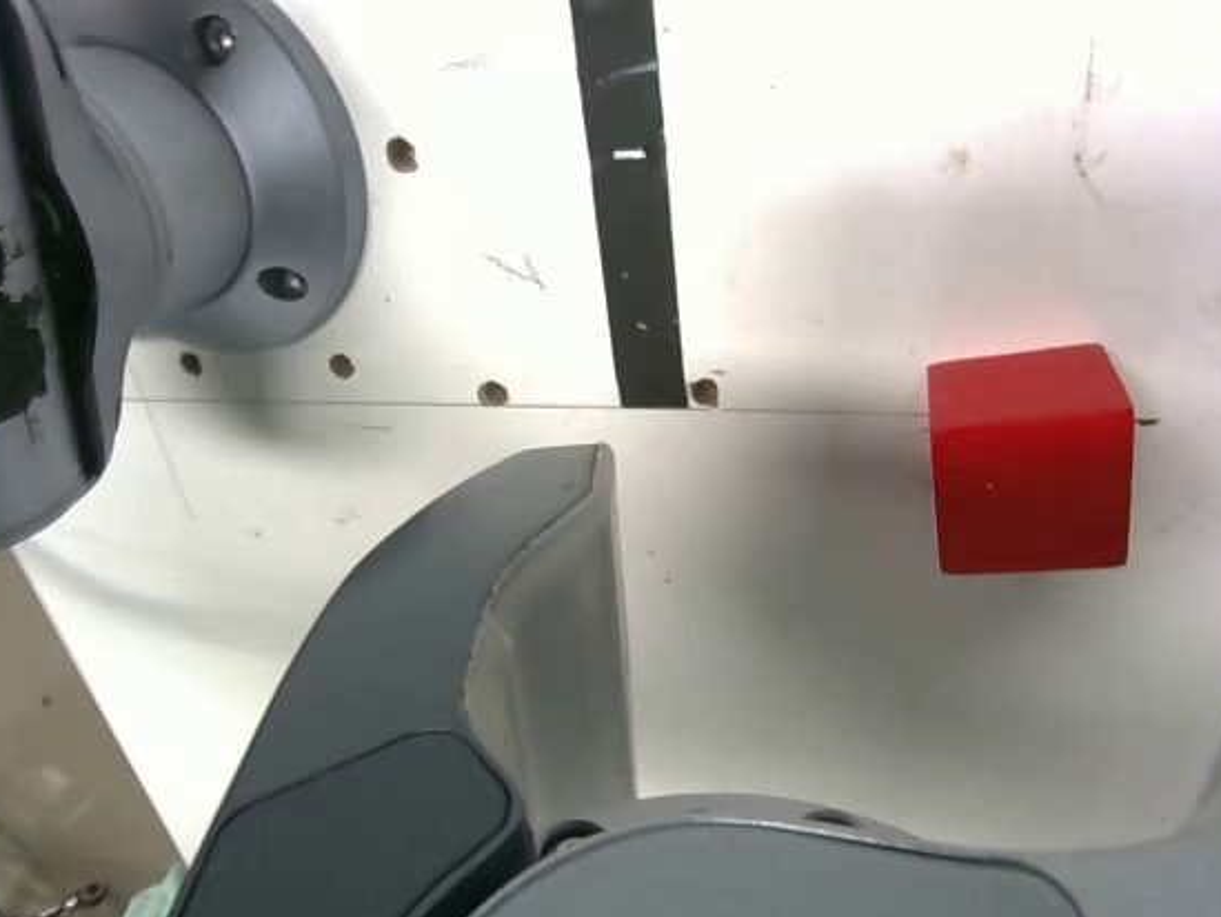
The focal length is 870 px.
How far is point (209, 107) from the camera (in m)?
0.21
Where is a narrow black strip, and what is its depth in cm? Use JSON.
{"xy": [618, 56], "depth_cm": 20.3}
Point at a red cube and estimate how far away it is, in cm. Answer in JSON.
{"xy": [1033, 427], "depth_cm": 18.2}
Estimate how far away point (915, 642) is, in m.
0.27
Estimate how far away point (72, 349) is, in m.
0.18
